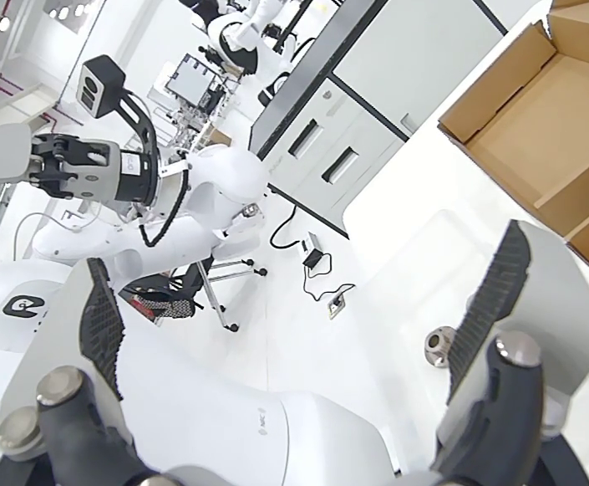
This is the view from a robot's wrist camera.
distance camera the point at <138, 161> Approximately 17.0 in
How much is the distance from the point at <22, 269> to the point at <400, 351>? Approximately 19.6 in
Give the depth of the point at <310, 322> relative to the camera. Approximately 97.2 in
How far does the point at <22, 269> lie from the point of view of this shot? Approximately 17.7 in
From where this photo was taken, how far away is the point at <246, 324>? Approximately 132.6 in
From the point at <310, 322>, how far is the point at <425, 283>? Approximately 74.8 in
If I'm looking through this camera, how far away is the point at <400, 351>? Approximately 23.5 in
